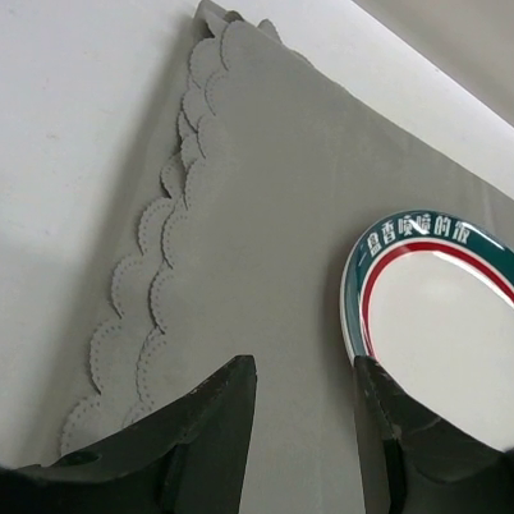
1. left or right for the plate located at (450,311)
Right.
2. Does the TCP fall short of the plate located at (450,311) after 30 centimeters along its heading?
Nope.
